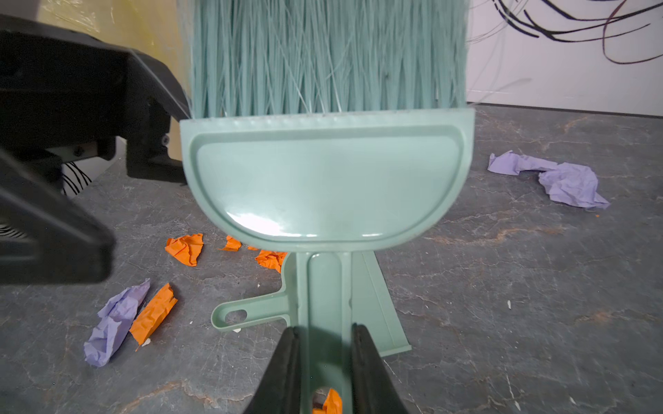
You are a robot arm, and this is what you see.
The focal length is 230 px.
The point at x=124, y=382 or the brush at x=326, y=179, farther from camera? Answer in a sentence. Of the pair the point at x=124, y=382 and the brush at x=326, y=179, the one farther out is the point at x=124, y=382.
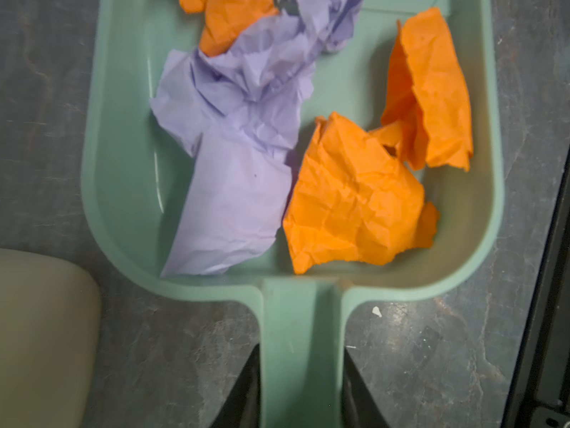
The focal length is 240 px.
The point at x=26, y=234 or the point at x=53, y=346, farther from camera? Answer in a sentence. Of the pair the point at x=26, y=234 and the point at x=53, y=346, the one farther out is the point at x=26, y=234.
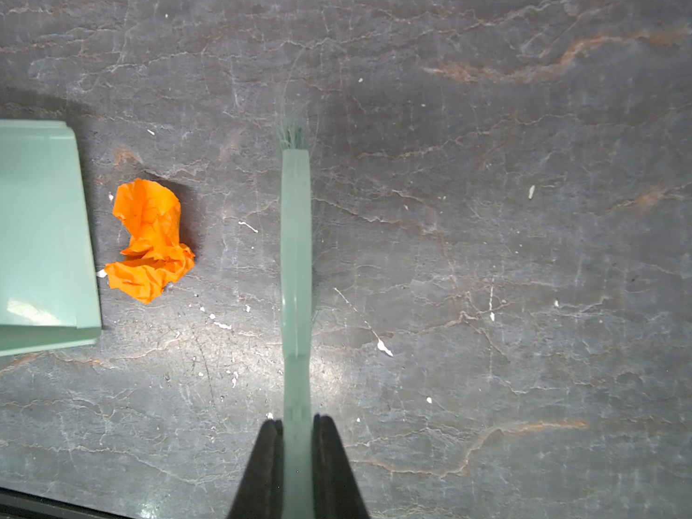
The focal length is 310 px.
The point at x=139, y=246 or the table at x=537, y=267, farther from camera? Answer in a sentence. Of the pair the point at x=139, y=246 and the table at x=537, y=267, the one farther out is the table at x=537, y=267.
